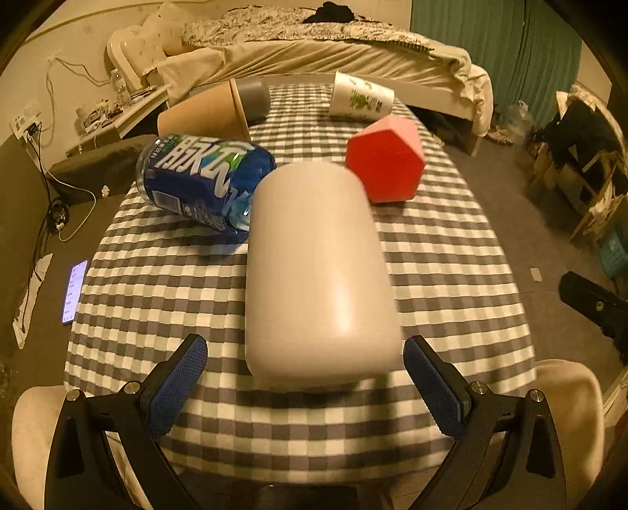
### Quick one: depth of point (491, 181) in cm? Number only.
104.2

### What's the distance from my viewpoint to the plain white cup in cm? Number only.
9.2

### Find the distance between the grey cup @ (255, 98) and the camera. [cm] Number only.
25.1

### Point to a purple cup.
No purple cup in view

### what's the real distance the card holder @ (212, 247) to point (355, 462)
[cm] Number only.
No card holder in this image

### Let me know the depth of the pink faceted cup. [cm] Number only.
16.2

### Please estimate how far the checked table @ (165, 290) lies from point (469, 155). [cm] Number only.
173.0

